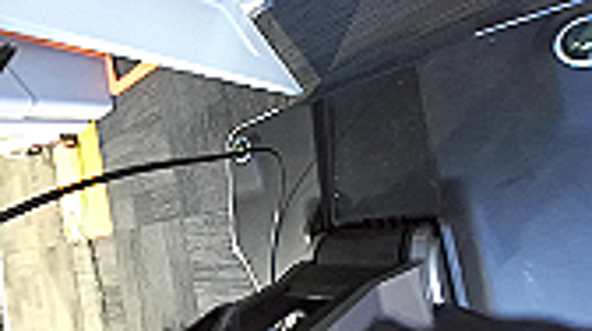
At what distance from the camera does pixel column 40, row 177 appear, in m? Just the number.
2.060
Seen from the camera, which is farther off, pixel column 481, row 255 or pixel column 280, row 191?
pixel column 280, row 191
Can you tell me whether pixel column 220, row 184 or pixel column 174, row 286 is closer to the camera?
pixel column 220, row 184
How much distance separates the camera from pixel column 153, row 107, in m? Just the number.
1.307
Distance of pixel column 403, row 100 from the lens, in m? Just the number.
0.504
